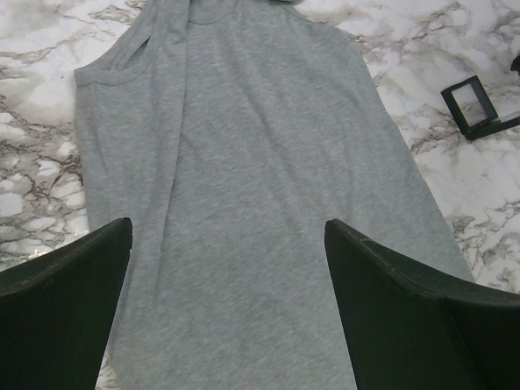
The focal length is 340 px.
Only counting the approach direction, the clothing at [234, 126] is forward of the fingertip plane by 21 centimetres.
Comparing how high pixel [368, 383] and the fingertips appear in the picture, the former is lower.
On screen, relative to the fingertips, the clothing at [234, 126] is higher.
